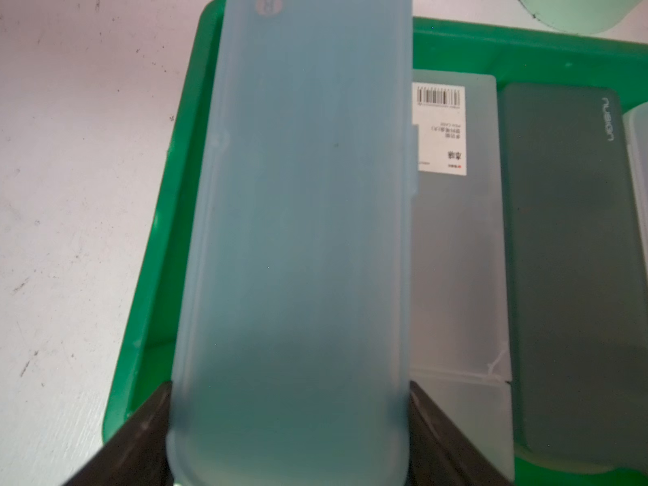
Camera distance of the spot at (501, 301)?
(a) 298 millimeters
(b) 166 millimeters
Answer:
b
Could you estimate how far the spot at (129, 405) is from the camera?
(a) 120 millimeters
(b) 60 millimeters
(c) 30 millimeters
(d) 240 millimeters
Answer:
a
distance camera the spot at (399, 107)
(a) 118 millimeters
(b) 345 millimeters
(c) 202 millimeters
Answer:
a
